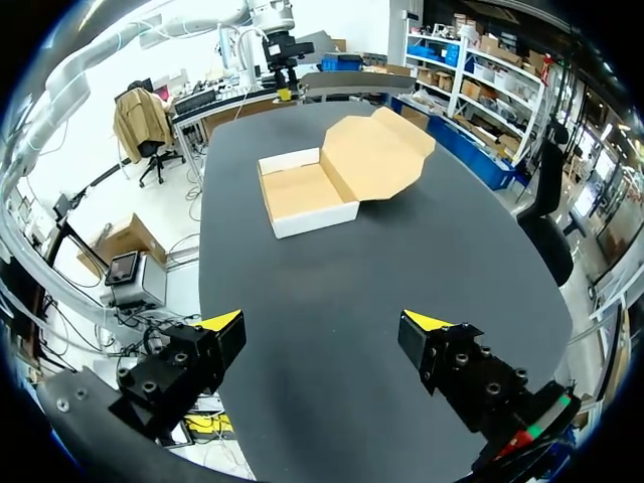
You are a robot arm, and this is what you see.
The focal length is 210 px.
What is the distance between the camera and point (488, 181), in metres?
about 1.655 metres
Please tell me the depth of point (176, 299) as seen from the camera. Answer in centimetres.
about 92.7 centimetres
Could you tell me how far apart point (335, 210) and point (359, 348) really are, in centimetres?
about 21.0 centimetres
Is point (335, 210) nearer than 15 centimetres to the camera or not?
no
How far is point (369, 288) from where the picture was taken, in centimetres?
about 29.0 centimetres
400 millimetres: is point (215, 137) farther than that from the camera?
yes
